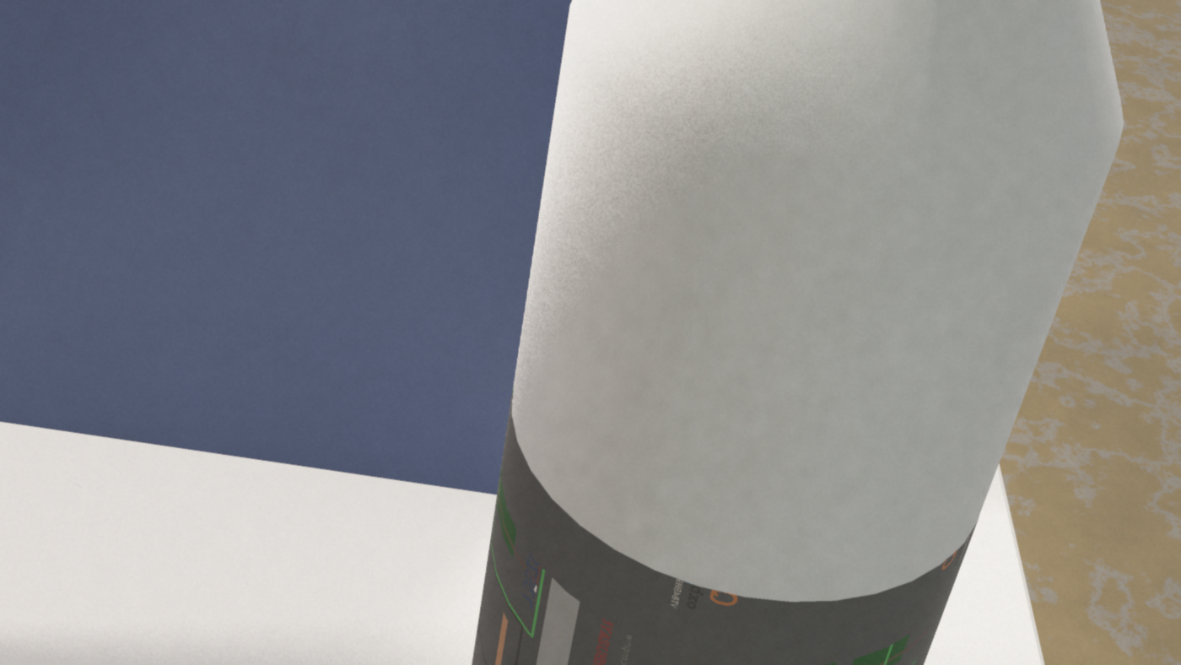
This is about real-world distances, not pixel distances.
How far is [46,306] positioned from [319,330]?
7.7 centimetres

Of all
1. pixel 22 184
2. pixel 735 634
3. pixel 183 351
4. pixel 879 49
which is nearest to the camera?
pixel 879 49

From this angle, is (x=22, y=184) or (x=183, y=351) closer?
(x=22, y=184)

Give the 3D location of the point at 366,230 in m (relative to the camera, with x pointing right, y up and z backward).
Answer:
(-0.060, 0.027, -0.472)

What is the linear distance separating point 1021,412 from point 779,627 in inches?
69.49

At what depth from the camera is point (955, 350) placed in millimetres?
260

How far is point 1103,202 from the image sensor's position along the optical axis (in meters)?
2.40

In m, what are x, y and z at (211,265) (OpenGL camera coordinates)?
(-0.105, 0.018, -0.481)

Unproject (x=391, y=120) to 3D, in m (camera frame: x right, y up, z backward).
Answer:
(-0.051, 0.055, -0.451)

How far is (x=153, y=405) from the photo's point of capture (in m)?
0.51

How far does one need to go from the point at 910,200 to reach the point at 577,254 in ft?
0.19

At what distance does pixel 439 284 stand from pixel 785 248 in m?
0.24

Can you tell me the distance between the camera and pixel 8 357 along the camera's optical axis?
0.51m

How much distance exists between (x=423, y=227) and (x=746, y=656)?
20.7 cm

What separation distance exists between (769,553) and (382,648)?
0.21 metres

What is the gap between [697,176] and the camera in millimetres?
246

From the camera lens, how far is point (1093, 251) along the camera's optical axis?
2296mm

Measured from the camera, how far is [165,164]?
463mm

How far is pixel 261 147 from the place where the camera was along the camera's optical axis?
458mm

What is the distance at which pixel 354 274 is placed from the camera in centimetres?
48.0

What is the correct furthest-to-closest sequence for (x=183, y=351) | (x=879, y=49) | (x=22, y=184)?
(x=183, y=351)
(x=22, y=184)
(x=879, y=49)

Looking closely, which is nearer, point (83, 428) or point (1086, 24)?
point (1086, 24)
